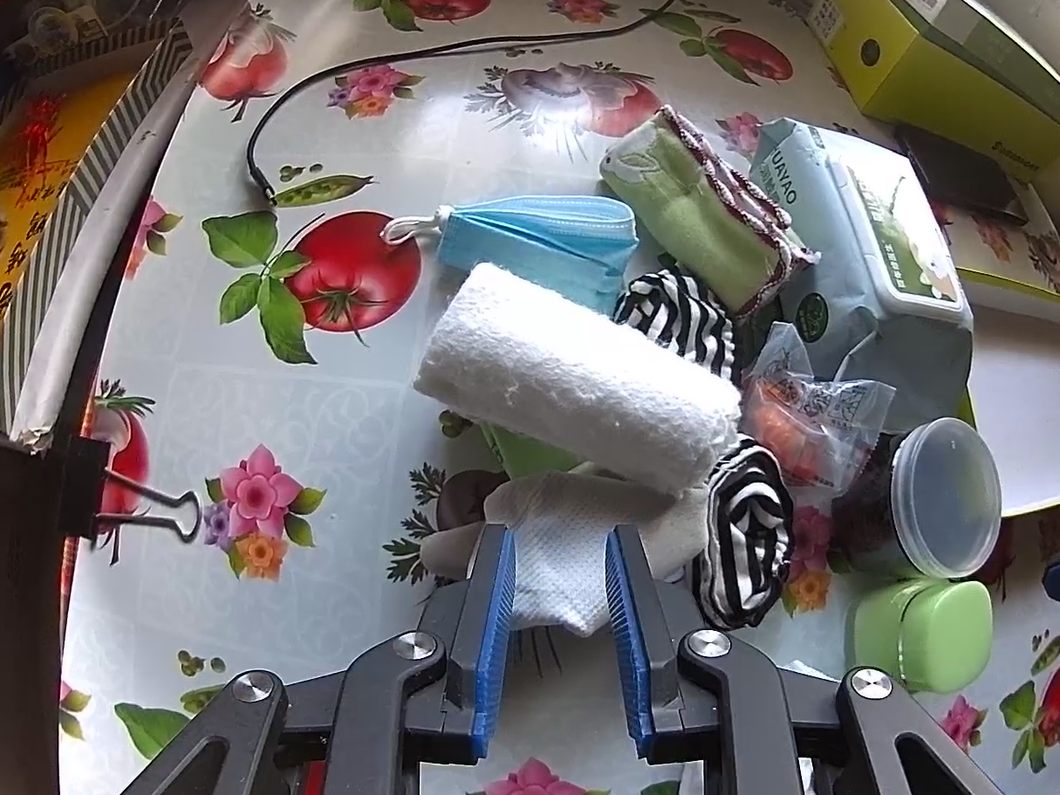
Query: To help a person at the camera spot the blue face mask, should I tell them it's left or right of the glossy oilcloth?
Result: right
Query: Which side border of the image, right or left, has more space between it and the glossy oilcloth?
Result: right
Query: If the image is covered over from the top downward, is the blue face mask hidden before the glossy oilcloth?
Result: no
